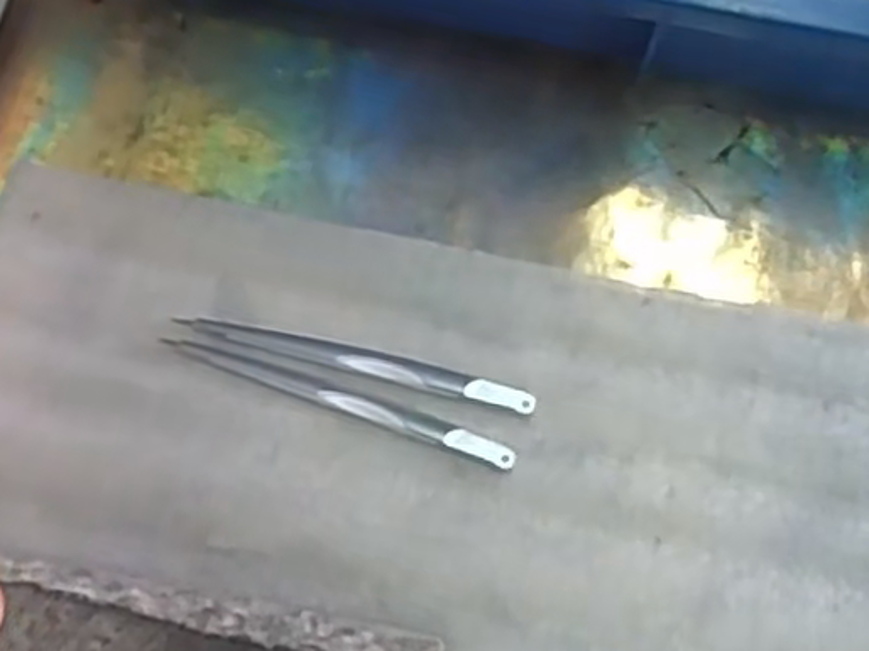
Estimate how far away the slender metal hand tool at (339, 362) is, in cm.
32.7
